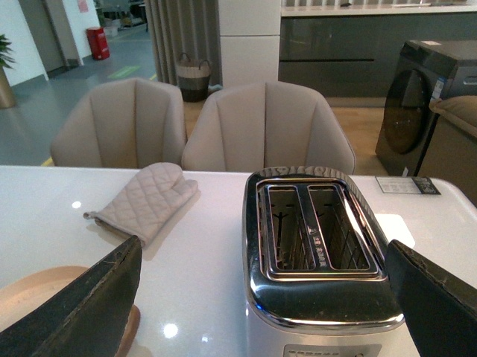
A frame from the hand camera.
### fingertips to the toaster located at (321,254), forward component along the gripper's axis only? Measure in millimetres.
Estimated 148 mm.

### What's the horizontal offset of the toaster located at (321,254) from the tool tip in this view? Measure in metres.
Just about 0.075 m to the right.

